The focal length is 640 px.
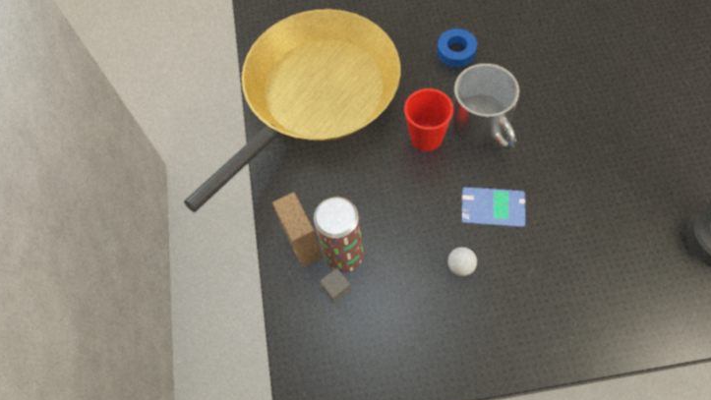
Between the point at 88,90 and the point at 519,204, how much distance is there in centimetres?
89.4

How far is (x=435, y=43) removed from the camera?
1.023m

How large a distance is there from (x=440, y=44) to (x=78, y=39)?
74.8 centimetres

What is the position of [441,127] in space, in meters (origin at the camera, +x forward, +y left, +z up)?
(0.868, -0.117, 0.099)

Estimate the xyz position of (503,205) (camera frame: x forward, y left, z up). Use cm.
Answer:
(89.5, -20.7, -0.8)

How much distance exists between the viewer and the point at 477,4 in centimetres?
105.2

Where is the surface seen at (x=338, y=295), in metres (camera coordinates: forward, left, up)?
(0.833, 0.022, -0.124)

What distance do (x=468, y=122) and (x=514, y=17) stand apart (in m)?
0.254

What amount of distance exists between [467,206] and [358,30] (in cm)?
33.8

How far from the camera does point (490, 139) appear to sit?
0.927m

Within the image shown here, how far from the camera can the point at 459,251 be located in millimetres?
834

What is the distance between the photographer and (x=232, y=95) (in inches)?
73.41

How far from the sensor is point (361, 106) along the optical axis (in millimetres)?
975

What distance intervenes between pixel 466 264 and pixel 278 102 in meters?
0.387

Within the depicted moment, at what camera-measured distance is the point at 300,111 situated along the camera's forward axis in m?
0.978

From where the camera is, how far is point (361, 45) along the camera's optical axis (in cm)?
102.0

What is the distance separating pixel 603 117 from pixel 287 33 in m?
0.503

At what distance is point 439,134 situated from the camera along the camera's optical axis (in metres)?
0.890
